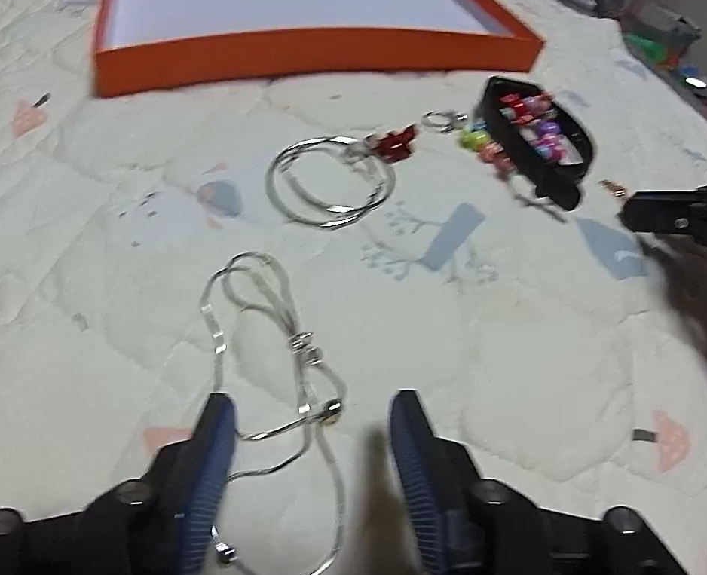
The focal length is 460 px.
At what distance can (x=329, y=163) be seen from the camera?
21.3 centimetres

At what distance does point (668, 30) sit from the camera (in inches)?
46.85

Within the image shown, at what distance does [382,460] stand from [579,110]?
284 millimetres

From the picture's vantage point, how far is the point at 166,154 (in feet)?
0.654

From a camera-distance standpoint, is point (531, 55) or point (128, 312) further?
point (531, 55)

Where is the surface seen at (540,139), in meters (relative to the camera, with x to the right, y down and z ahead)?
(0.109, -0.084, 0.244)

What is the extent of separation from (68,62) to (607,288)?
1.103 ft

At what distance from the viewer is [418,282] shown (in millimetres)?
179

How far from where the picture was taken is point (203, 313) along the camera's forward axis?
0.508 ft

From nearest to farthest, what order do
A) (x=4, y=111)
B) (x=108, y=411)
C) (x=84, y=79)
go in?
(x=108, y=411), (x=4, y=111), (x=84, y=79)

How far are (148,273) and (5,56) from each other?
0.775 feet

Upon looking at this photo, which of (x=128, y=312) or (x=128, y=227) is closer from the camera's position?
(x=128, y=312)

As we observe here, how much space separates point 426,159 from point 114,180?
0.494 ft

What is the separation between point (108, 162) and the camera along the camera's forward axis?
190 mm

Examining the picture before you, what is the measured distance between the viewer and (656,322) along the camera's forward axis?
0.190 metres

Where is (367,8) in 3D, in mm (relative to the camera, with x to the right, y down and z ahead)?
(15, -218, 318)

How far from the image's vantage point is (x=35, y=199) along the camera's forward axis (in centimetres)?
16.9

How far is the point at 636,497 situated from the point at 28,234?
264 millimetres

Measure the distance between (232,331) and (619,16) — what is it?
1888 millimetres

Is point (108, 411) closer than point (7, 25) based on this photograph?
Yes

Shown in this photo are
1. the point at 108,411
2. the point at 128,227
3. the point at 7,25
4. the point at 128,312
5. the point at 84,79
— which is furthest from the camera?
the point at 7,25

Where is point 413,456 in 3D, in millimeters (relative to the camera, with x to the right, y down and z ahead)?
(14, 37, 97)

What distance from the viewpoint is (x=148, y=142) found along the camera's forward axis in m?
0.202
